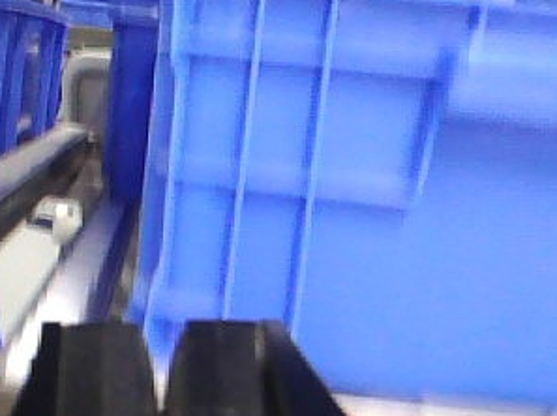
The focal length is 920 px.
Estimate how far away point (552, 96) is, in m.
0.326
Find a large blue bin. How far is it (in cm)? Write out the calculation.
Pixel: (486, 199)
Opposite edges: (440, 394), (485, 0)
Size in pixels = √((485 - 440)² + (394 - 0)²) = 397 px
Actual size ≈ 15.4 cm
Depth = focal length · actual size / size in pixels = 920 · 15.4 / 397 = 35.7 cm
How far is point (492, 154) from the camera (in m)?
0.345
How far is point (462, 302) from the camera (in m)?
0.358
